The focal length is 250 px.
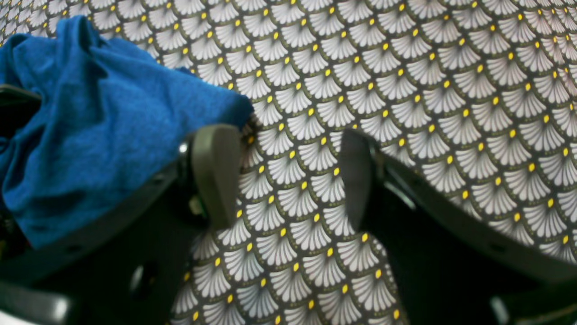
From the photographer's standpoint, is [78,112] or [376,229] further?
[78,112]

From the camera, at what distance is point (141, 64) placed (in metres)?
0.208

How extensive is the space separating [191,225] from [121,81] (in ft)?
0.607

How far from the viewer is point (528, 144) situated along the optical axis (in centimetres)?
18.6

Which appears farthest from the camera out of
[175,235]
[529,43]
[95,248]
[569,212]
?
[529,43]

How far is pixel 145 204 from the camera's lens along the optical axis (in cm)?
7.0

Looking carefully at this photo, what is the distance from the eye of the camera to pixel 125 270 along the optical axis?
6.0 centimetres

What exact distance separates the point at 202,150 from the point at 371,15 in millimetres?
213

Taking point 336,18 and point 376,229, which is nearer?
point 376,229

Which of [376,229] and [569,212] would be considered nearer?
[376,229]

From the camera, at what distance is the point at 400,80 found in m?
0.205

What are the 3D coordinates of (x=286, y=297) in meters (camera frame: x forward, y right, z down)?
(0.183, -0.002, 0.100)

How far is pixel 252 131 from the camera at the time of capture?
209 mm

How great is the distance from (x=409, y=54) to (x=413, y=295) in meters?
0.200

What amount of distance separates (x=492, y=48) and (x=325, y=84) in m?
0.140

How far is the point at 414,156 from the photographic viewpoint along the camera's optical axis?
0.192 meters

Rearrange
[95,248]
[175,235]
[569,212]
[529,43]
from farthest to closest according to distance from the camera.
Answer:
[529,43] → [569,212] → [175,235] → [95,248]

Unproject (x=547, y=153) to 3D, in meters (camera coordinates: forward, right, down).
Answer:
(0.182, 0.194, -0.007)

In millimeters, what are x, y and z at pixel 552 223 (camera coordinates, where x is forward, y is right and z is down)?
(176, 191, 44)

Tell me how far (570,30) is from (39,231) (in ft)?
1.516

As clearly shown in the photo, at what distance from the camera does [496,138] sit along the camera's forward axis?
0.189 m

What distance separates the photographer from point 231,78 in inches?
8.63

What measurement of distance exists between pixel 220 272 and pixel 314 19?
0.229 metres
